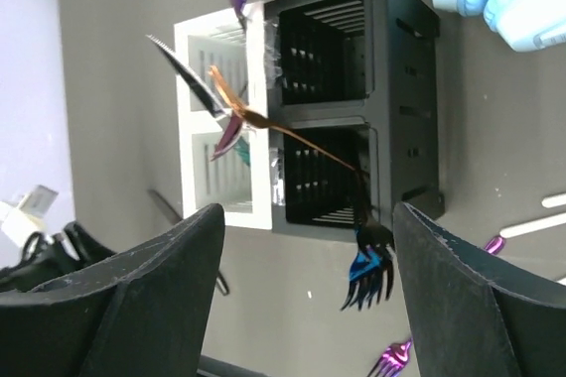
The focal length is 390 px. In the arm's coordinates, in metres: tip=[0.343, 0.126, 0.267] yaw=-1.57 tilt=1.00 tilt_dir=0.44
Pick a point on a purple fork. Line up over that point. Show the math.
Purple fork: at (389, 366)
Going straight down, the gripper lands at: (459, 178)
Gap right in the image ≈ -0.069 m
Gap up in the image ≈ -0.202 m
Image right, in the arm's axes = (cos(yaw), sin(yaw)) = (cos(-1.57), sin(-1.57)) = (0.001, -1.000)
Image up, in the arm's axes = (-sin(yaw), cos(yaw)) = (1.000, 0.001)
Move = gap right × image right + gap up × image up = -0.069 × (0.001, -1.000) + (-0.202) × (1.000, 0.001) = (-0.202, 0.069) m
Target = tip + move = (0.343, 0.126) + (-0.202, 0.069) = (0.141, 0.195) m
Length of the move = √((-0.202)² + 0.069²) = 0.213 m
Lined up to begin with (within 0.02 m)? 0.213 ≥ 0.02, so no
